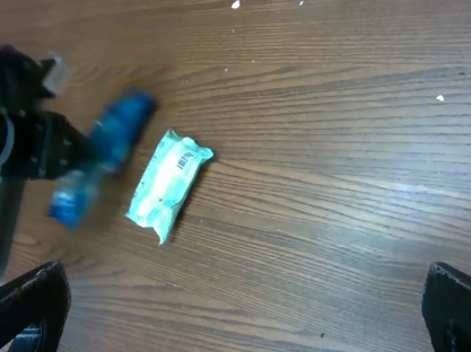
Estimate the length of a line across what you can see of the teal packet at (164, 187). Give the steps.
Actual span ≈ 12.5 cm
Edge pixels: (142, 227), (192, 138)
Span in the image = √((192 − 142)² + (227 − 138)²) = 102 px
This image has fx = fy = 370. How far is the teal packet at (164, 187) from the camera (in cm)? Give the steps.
Depth = focal length × actual span ÷ span in the image = 370 × 12.5 ÷ 102 = 45.3 cm
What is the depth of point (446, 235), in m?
0.34
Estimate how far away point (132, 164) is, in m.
0.51
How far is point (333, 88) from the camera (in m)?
0.41
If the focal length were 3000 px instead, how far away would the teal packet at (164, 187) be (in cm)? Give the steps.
Depth = focal length × actual span ÷ span in the image = 3000 × 12.5 ÷ 102 = 367.6 cm
